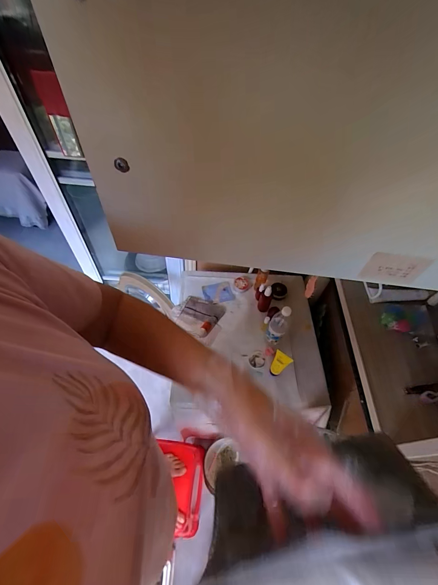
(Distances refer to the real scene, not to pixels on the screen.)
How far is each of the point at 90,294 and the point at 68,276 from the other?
0.112 ft

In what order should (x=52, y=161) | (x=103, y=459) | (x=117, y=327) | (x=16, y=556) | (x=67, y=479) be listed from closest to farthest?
(x=16, y=556) < (x=67, y=479) < (x=103, y=459) < (x=117, y=327) < (x=52, y=161)

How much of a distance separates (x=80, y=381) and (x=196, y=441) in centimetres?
164.6

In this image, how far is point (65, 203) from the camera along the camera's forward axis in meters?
1.241

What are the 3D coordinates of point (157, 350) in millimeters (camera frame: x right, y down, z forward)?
(-73, 69, 327)

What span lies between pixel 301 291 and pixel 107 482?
1191 millimetres

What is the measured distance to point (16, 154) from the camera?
6.781ft

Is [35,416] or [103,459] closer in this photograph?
[35,416]

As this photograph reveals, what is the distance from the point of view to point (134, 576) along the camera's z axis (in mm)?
183

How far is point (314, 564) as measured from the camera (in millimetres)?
244

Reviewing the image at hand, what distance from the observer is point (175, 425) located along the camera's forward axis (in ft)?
5.053

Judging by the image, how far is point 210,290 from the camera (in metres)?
1.219

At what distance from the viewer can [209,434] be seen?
1.498 metres

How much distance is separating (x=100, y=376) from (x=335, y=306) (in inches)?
49.56

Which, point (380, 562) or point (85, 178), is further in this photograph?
point (85, 178)

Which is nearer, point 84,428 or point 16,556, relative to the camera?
point 16,556

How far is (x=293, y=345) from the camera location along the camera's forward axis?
1.162m

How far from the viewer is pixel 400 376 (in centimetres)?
64.2

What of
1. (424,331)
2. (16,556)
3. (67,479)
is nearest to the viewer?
(16,556)

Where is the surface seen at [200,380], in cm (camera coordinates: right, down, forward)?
(-1.8, 8.6, 26.5)

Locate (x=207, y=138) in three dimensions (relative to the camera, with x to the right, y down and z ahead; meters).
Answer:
(-0.009, -0.121, 0.214)

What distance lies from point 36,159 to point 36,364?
3.781 feet

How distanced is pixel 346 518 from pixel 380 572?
0.087m
